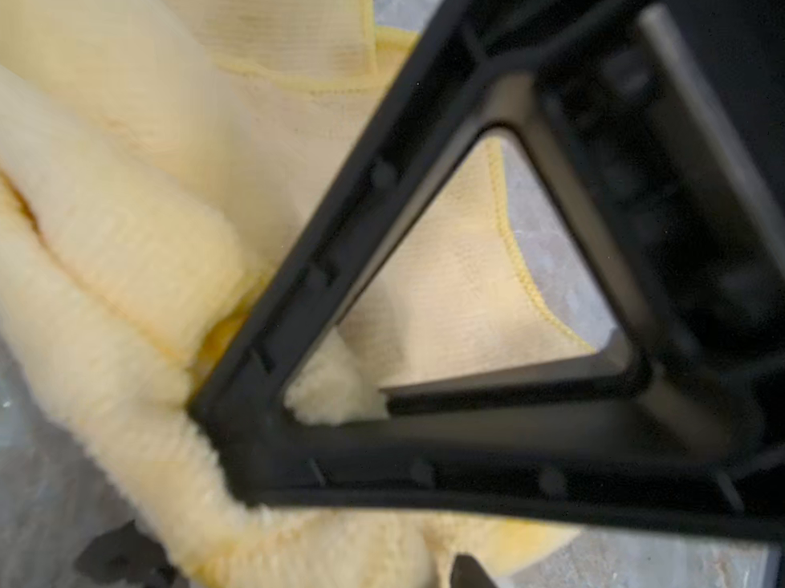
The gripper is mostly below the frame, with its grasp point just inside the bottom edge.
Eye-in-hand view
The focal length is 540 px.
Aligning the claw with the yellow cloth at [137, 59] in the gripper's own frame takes 3 cm left and 8 cm up.
